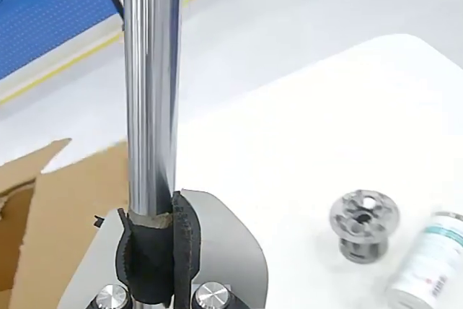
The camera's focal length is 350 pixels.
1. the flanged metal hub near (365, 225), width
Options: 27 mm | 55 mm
55 mm
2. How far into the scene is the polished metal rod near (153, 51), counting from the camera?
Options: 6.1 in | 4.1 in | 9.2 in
4.1 in
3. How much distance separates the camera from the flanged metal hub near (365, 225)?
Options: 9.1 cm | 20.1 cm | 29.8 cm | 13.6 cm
29.8 cm
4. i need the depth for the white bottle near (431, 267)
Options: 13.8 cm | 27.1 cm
27.1 cm
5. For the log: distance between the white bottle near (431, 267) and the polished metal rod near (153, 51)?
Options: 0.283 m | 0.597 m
0.283 m
